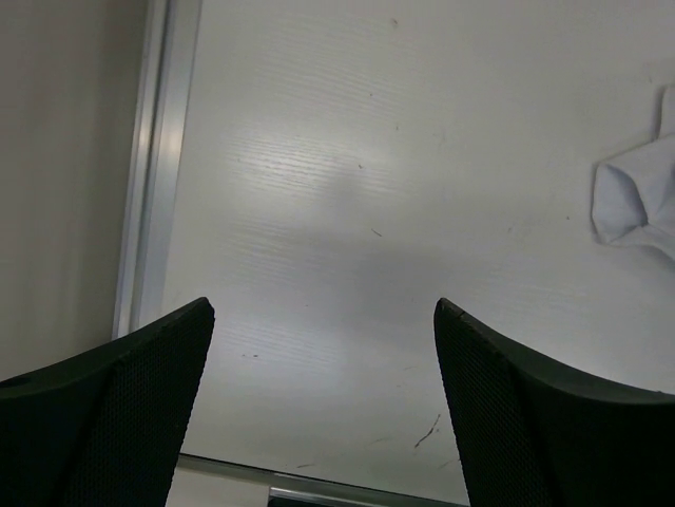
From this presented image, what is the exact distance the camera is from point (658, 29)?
1.075ft

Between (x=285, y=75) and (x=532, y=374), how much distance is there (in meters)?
0.317

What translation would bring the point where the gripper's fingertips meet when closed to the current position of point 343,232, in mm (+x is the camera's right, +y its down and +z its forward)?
(11, -38, 206)

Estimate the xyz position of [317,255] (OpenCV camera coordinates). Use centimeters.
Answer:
(-1.7, -0.2, 35.9)

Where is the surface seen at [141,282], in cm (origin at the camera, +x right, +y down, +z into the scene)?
(-17.6, 2.3, 37.1)

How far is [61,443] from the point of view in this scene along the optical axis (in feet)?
0.227

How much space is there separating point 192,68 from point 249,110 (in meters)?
0.058

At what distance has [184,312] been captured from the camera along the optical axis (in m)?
0.127

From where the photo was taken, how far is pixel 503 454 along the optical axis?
3.43 inches

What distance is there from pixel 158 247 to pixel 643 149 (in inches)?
16.32

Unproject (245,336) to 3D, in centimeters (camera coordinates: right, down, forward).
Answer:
(-8.3, 7.1, 37.1)

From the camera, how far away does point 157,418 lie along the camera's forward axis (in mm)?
105

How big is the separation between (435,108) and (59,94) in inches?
12.17

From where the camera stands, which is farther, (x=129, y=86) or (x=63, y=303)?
(x=63, y=303)

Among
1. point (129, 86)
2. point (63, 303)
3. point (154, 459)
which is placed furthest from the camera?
point (63, 303)

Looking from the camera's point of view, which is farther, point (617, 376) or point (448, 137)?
point (617, 376)

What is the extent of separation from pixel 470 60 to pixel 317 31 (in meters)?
0.126

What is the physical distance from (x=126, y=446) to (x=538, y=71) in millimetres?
374

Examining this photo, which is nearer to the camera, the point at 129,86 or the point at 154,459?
the point at 154,459

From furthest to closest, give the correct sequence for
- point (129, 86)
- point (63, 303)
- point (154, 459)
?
point (63, 303), point (129, 86), point (154, 459)

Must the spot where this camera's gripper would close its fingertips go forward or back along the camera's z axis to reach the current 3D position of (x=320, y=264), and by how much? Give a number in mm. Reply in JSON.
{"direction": "forward", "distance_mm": 211}

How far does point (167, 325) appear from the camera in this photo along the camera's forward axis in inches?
4.45

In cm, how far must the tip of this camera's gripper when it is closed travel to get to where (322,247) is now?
21.0

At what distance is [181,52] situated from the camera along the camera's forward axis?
33.5cm

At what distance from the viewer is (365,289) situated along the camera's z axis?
1.193 ft

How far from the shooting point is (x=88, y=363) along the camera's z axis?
8.7 centimetres

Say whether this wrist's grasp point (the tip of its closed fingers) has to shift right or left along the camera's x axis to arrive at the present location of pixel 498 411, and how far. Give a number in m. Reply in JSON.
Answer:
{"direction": "right", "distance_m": 0.041}
